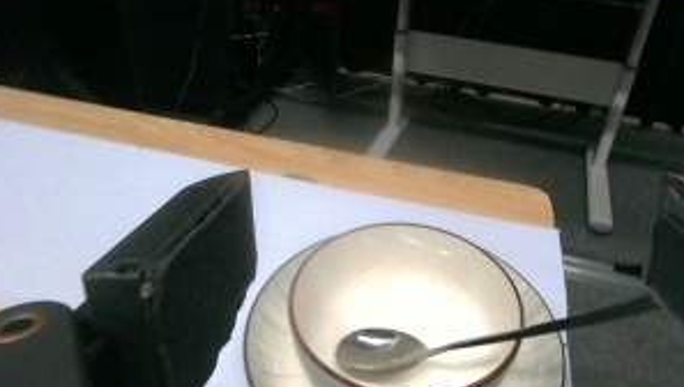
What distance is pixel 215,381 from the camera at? approximately 29.7 centimetres
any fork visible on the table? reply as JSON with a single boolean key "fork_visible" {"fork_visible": false}
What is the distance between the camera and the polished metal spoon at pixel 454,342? approximately 25.3 centimetres
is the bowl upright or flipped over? The bowl is upright.
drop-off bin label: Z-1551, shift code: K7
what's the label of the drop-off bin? The drop-off bin label is Z-1551.
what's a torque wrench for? It tightens a bolt or nut to a specific torque.
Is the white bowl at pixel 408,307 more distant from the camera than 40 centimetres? no
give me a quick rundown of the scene A pale bowl with a dark rim sits on a matching saucer near the corner of a wood-edged table covered by a white sheet, with a metal spoon resting in the bowl. Dark gripper fingers show at the left and right of the view. Behind the table there's a grey floor, a white metal frame and some dark equipment.
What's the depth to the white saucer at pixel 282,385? approximately 26.4 centimetres
